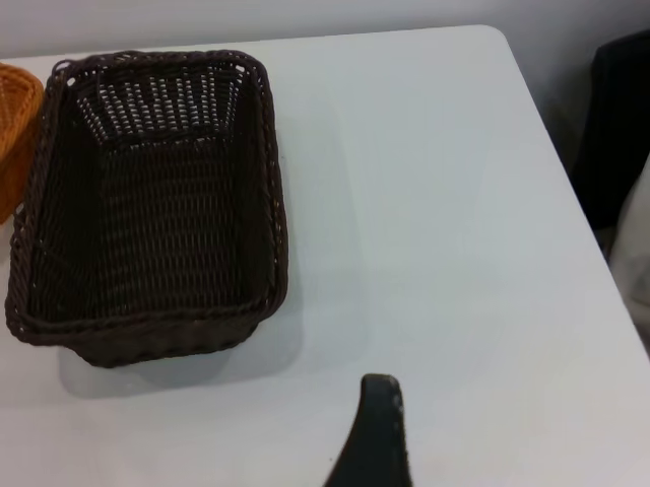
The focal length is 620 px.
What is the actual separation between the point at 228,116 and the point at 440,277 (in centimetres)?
26.7

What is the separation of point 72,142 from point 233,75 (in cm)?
15.9

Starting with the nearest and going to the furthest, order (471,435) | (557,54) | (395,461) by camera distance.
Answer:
(395,461)
(471,435)
(557,54)

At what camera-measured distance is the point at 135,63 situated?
578 millimetres

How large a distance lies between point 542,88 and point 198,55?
0.55 m

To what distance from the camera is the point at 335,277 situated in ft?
1.81

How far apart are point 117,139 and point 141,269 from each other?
158mm

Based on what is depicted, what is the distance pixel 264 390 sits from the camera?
49.3 cm

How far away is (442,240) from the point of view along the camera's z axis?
0.57 m

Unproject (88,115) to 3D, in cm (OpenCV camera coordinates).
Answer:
(-22.2, -12.9, 59.8)

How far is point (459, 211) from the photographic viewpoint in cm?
59.0

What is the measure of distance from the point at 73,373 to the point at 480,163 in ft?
1.39

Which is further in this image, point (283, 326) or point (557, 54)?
point (557, 54)

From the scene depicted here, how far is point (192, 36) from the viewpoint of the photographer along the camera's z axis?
77.3 centimetres

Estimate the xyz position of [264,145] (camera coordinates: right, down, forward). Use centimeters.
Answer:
(-4.5, -8.5, 50.6)

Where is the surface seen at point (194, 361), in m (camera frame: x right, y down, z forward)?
(-0.103, 0.093, 0.509)

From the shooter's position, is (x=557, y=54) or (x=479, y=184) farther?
(x=557, y=54)

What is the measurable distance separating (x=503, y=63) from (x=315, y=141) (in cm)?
24.5

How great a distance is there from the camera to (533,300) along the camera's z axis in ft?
1.75

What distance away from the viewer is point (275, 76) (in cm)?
70.5

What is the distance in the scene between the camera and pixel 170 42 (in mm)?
777

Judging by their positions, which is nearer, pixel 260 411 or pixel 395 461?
pixel 395 461

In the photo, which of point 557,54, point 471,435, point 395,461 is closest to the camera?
point 395,461
